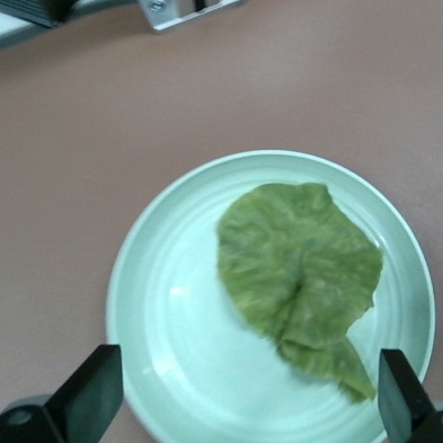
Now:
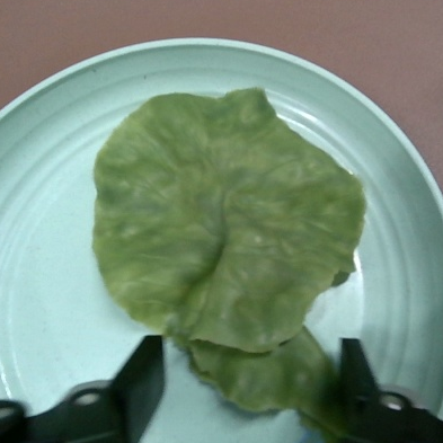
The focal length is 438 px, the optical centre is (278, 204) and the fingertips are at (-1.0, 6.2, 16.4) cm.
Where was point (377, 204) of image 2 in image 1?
[387, 263]
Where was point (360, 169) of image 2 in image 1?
[380, 242]
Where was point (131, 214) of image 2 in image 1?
[241, 257]
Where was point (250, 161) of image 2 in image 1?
[320, 235]
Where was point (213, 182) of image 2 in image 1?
[295, 244]
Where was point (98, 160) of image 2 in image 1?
[222, 220]
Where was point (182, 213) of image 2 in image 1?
[273, 261]
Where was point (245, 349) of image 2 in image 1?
[313, 347]
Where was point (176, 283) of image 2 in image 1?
[273, 305]
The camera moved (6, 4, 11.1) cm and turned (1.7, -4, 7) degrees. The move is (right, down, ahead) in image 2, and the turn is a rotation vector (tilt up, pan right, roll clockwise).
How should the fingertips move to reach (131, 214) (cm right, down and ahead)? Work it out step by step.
Match in image 1: (241, 257)
Lens distortion: small
With the camera's turn undone = (241, 257) rotated by (-1.7, 4, -7) degrees = (279, 272)
Disparity in x = 279 - 131 = 148 px
Pixels from centre = 279 - 278 = 1 px
Depth = (focal length · move right - pixels from centre · move ahead) / disparity = (438 · 6 - 1 · 11.1) / 148 = (2628 - 11.1) / 148 = 2616.9 / 148 = 17.7 cm
Right of the camera = (x - centre x) · depth / focal length = (131 - 278) · 17.7 / 438 = -5.9 cm
Down from the camera = (y - centre y) · depth / focal length = (214 - 204) · 17.7 / 438 = 0.4 cm
From the fingertips = (right, down, depth) - fingertips = (-5.9, 0.4, 17.7) - (-1.0, 6.2, 16.4) = (-4.9, -5.8, 1.3) cm
Between the fingers? no
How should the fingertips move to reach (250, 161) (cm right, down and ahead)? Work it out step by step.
Match in image 1: (320, 235)
Lens distortion: small
With the camera's turn undone = (320, 235) rotated by (-1.7, 4, -7) degrees = (356, 241)
Disparity in x = 356 - 250 = 106 px
Pixels from centre = 356 - 278 = 78 px
Depth = (focal length · move right - pixels from centre · move ahead) / disparity = (438 · 6 - 78 · 11.1) / 106 = (2628 - 865.8) / 106 = 1762.2 / 106 = 16.6 cm
Right of the camera = (x - centre x) · depth / focal length = (250 - 278) · 16.6 / 438 = -1.1 cm
Down from the camera = (y - centre y) · depth / focal length = (161 - 204) · 16.6 / 438 = -1.6 cm
From the fingertips = (right, down, depth) - fingertips = (-1.1, -1.6, 16.6) - (-1.0, 6.2, 16.4) = (-0.1, -7.8, 0.2) cm
Between the fingers? no
